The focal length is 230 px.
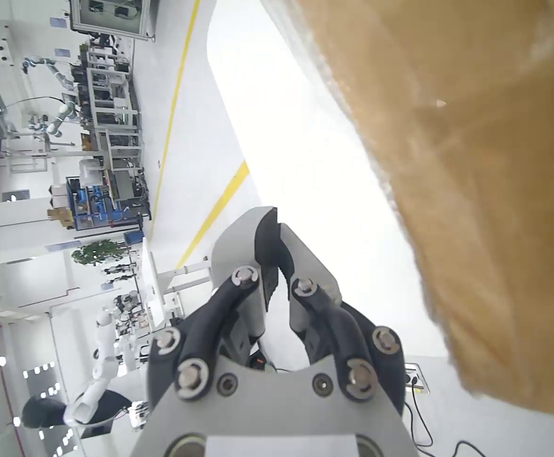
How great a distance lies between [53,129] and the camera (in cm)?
340.3

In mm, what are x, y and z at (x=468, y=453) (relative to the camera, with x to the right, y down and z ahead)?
(561, 661, 571)

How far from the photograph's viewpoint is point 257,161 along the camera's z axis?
32.4 centimetres

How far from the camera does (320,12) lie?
191 millimetres

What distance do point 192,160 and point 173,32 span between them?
1.227 metres

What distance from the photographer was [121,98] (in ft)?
12.220

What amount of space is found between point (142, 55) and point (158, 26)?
903 mm

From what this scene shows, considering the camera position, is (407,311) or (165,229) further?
(165,229)

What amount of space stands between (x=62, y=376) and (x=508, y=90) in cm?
750.9

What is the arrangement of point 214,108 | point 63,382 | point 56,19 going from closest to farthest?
1. point 214,108
2. point 56,19
3. point 63,382

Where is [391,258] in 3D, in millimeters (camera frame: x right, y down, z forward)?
(101, 27, 197)

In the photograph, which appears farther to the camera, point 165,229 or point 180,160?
point 165,229

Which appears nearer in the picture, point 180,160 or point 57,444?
point 180,160

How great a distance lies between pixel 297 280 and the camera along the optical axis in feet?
0.306

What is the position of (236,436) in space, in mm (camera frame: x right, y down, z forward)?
(-9, 48, 49)

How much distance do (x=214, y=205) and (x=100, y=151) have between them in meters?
3.687

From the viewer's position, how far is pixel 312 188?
251 millimetres

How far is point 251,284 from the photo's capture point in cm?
8.9

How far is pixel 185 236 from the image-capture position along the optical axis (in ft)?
9.577

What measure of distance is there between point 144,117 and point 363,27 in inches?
170.64

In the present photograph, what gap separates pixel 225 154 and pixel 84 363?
20.973ft

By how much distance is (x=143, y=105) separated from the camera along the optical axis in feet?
11.362

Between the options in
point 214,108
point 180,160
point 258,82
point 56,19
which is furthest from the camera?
point 56,19
